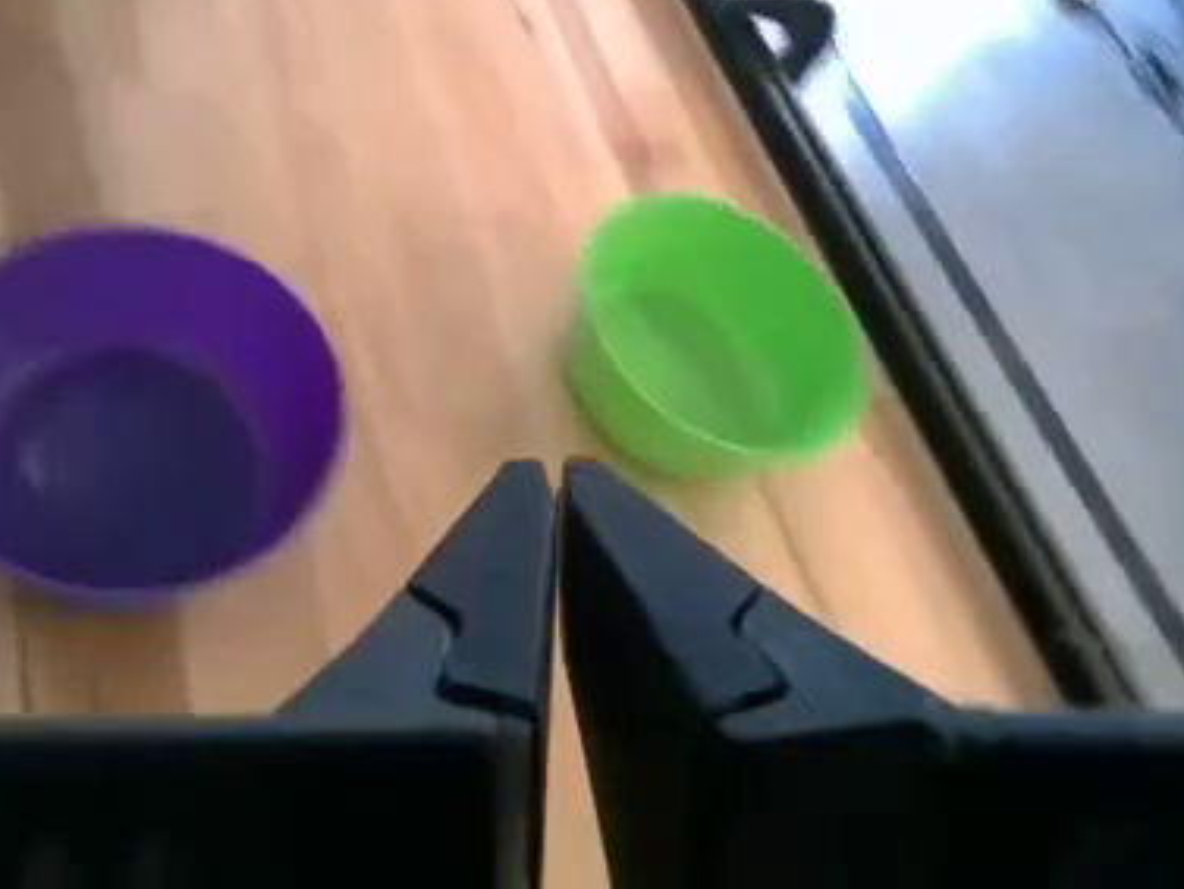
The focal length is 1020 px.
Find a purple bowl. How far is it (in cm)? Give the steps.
Pixel: (120, 387)
Opposite edges: (36, 582), (206, 242)
Span in pixels = √((206 − 36)² + (582 − 242)²) = 380 px
True span ≈ 11.1 cm
Distance = focal length × true span / span in pixels = 1020 × 11.1 / 380 = 29.8 cm
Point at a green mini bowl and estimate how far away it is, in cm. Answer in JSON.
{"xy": [714, 359], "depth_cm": 42.3}
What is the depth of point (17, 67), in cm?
39.1
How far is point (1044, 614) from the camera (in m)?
0.395
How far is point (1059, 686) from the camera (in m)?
0.387
